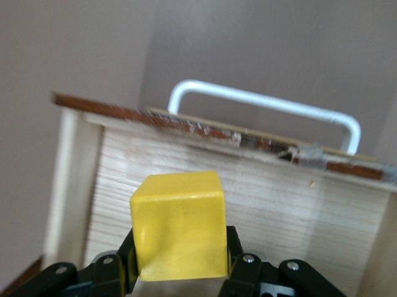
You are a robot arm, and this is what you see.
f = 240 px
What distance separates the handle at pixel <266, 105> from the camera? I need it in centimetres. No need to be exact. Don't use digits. Thirty-five centimetres
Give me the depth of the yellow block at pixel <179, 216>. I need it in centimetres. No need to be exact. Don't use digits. Thirteen centimetres
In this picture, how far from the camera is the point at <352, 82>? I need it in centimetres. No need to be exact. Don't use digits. Thirty-three centimetres
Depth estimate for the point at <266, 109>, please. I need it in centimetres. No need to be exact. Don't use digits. Thirty-five centimetres
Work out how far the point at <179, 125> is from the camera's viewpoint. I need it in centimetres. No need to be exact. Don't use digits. Seventeen centimetres
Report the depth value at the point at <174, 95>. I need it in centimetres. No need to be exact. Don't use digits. Twenty-one centimetres
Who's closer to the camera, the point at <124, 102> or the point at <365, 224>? The point at <365, 224>
